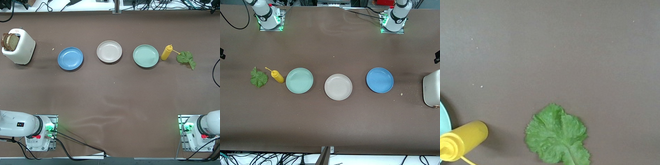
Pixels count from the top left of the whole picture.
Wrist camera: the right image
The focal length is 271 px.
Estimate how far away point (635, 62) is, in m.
0.533
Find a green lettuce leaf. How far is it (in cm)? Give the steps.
Position in the image: (557, 136)
Opposite edges: (531, 120), (589, 158)
Size in the image = √((589 - 531)² + (158 - 120)²) = 69 px
True size ≈ 14.4 cm
Depth = focal length · true size / size in the image = 271 · 14.4 / 69 = 56.6 cm
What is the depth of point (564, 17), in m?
0.525
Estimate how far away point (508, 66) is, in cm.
54.3
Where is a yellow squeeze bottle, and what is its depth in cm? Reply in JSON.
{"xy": [461, 140], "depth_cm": 41.8}
